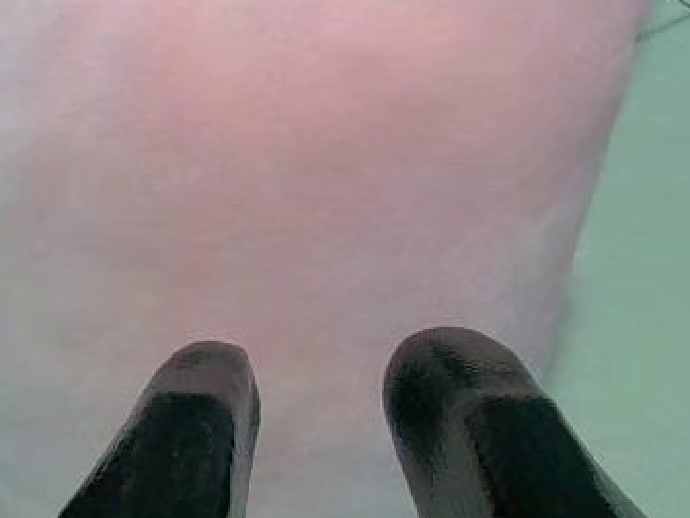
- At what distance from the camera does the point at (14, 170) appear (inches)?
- 8in
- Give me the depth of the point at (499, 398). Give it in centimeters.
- 8cm
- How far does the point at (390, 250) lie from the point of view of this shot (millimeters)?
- 239mm
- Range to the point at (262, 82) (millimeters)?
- 217mm
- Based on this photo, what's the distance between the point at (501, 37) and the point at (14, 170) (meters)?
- 0.14m
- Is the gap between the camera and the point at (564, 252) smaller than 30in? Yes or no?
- yes
